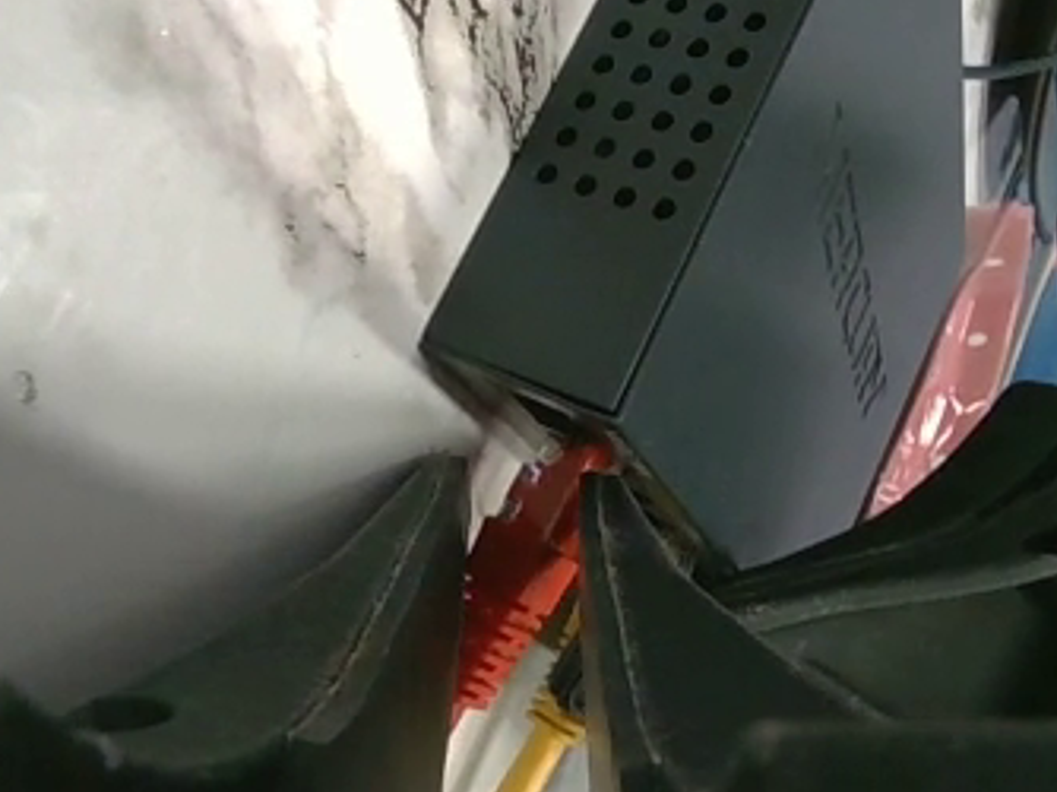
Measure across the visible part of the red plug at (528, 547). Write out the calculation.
True span ≈ 3.4 cm
Opposite edges: (480, 711), (558, 450)
Span in pixels = √((558 − 480)² + (711 − 450)²) = 272 px
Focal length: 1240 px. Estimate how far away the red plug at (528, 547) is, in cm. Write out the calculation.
Distance from the camera = focal length × true span / span in pixels = 1240 × 3.4 / 272 = 15.5 cm
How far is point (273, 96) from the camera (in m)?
0.103
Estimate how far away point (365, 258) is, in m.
0.123
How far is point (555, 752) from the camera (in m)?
0.187
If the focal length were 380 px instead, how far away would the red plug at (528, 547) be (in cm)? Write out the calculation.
Distance from the camera = focal length × true span / span in pixels = 380 × 3.4 / 272 = 4.8 cm
